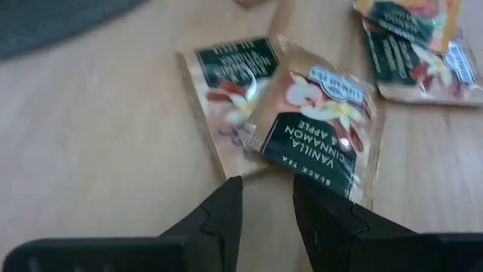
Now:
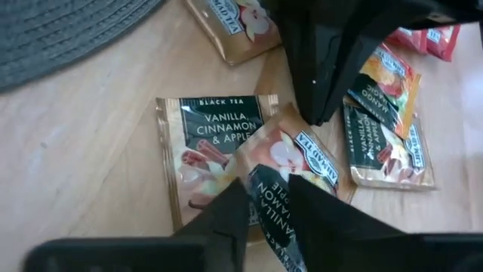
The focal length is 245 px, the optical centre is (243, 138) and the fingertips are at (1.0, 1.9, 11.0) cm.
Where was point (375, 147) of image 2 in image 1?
[406, 66]
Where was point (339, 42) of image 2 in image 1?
out of view
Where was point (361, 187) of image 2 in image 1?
[392, 103]
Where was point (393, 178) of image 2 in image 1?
[433, 94]
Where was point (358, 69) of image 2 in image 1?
out of view
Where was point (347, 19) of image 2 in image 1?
out of view
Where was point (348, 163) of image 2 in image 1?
[375, 81]
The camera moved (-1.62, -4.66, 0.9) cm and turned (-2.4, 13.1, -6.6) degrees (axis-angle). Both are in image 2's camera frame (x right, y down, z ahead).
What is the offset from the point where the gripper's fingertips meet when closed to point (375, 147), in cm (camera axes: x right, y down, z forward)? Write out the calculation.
Same point in image 1: (406, 66)
Lens distortion: small
Without the rotation = (406, 66) rotated by (2.4, -13.1, 6.6) degrees = (343, 78)
Shift in y = 78 - 147 = -69 px
Pixels from centre = 78 - 138 = -60 px
Depth = (focal length * move down - pixels from centre * move ahead) / shift = (245 * (-4.66) - (-60) * 0.9) / (-69) = (-1141.7 - (-54)) / (-69) = -1087.7 / (-69) = 15.8 cm
Right of the camera = (x - centre x) * depth / focal length = (375 - 243) * 15.8 / 245 = 8.5 cm
Down from the camera = (y - centre y) * depth / focal length = (147 - 138) * 15.8 / 245 = 0.6 cm
Offset = (right, down, depth) - fingertips = (8.5, 0.6, 15.8) - (1.0, 1.9, 11.0) = (7.5, -1.3, 4.8) cm
Between the fingers? no
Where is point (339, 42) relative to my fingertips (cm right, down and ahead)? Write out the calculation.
Same point in image 1: out of view, so can't triangulate
Estimated depth: about 12.8 cm
Right of the camera = (x - centre x) * depth / focal length = (339 - 243) * 12.8 / 245 = 5.0 cm
Down from the camera = (y - centre y) * depth / focal length = (42 - 138) * 12.8 / 245 = -5.0 cm
Offset = (right, down, depth) - fingertips = (5.0, -5.0, 12.8) - (1.0, 1.9, 11.0) = (4.0, -6.9, 1.8) cm
Between the fingers? no
